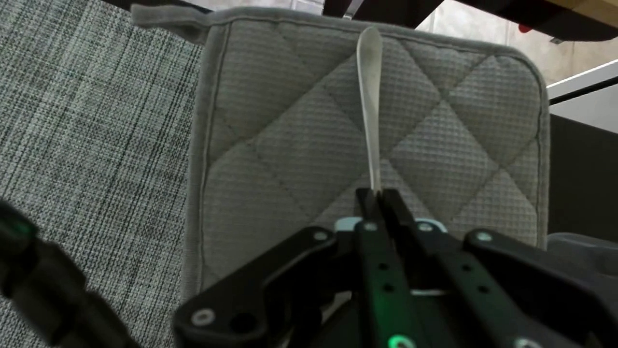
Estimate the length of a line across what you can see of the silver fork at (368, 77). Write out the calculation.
Real size: about 7.1 cm
Edges: (368, 162), (369, 26)
Apparent size = sqrt((369 - 368)^2 + (162 - 26)^2) = 136 px
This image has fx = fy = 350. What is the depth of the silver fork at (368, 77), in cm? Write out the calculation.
Depth = focal length * real size / apparent size = 350 * 7.1 / 136 = 18.3 cm
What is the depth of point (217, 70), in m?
0.179
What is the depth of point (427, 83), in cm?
19.8
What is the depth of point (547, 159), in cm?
21.4
